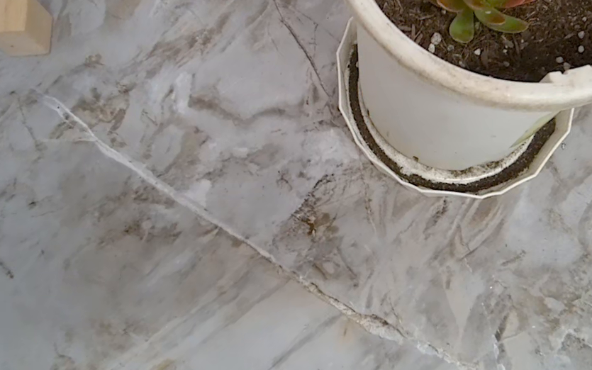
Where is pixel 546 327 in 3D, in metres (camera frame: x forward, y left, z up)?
(0.286, -0.160, -0.085)

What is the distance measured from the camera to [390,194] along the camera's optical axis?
319 mm

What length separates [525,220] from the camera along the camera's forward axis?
305 mm

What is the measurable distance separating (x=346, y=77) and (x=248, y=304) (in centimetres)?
16.0

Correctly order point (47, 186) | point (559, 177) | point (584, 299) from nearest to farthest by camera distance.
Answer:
point (584, 299) → point (559, 177) → point (47, 186)

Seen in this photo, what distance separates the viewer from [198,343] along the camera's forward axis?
1.010ft

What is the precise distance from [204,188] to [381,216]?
0.12 meters

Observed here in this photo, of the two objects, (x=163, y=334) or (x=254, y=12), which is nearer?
(x=163, y=334)

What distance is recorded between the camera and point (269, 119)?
1.123 ft

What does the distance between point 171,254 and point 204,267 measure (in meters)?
0.02

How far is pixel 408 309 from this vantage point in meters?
0.30

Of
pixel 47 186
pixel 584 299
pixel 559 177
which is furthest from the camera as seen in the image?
pixel 47 186

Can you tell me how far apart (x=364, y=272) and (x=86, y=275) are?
18.1 cm

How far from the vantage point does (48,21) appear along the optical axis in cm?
37.4

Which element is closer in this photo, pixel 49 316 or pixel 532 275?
pixel 532 275

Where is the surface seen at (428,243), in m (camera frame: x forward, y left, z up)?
(0.308, -0.089, -0.037)

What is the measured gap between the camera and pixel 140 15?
37.5cm

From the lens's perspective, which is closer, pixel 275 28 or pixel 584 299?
pixel 584 299

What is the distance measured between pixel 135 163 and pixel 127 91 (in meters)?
0.05

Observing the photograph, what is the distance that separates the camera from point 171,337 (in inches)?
12.22

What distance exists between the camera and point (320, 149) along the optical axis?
1.092 feet

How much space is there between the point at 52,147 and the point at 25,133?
0.074ft

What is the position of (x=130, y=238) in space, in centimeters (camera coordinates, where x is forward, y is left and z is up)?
(33.0, 10.7, -3.4)
